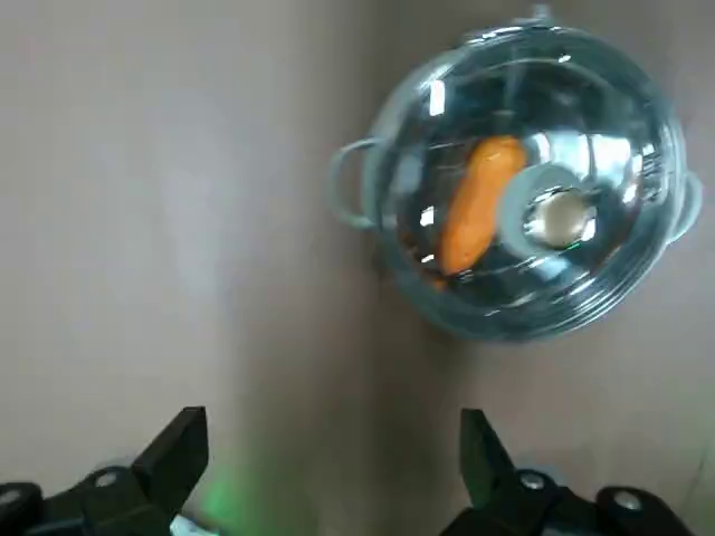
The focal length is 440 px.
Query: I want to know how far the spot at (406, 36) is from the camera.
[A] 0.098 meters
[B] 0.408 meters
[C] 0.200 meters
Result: B
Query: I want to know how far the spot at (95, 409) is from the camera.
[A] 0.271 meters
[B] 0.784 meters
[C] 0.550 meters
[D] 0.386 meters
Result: C
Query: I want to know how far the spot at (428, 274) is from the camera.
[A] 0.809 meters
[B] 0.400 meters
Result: B
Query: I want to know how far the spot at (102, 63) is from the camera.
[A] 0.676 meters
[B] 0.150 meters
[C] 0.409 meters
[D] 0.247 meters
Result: C
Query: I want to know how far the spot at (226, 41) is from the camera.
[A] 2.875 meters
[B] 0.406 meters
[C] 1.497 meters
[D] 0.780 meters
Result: B
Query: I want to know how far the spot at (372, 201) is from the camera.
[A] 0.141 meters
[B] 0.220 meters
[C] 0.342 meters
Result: C
